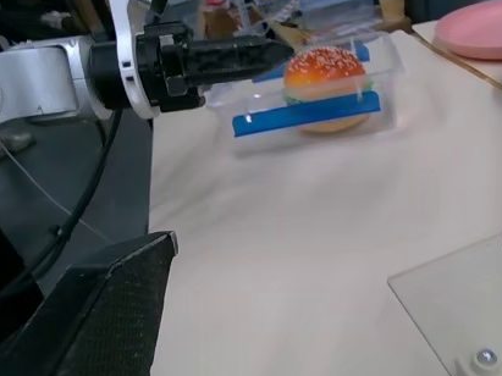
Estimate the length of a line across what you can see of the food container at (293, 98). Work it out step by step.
Physical size ≈ 17.9 cm
Edge pixels: (216, 115), (394, 78)
Apparent size = √((394 - 216)² + (115 - 78)²) = 182 px
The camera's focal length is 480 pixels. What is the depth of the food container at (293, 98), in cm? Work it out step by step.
Distance from the camera = focal length · physical size / apparent size = 480 · 17.9 / 182 = 47.2 cm
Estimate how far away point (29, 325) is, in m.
0.064
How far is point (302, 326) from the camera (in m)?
0.308
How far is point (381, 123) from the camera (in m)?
0.494
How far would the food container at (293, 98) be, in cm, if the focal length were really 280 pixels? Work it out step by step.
Distance from the camera = focal length · physical size / apparent size = 280 · 17.9 / 182 = 27.5 cm
